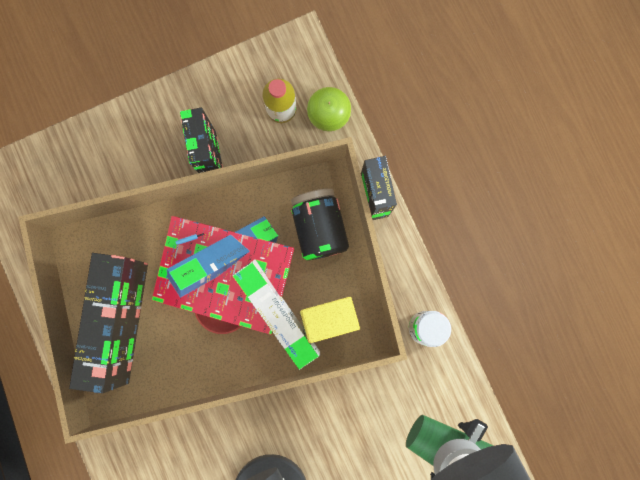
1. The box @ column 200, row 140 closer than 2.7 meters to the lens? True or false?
true
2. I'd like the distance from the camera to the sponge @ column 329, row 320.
1.31 meters
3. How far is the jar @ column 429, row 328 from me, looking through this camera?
1.30 meters
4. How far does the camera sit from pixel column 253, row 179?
1.44 meters
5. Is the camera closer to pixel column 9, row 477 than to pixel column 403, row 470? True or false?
false
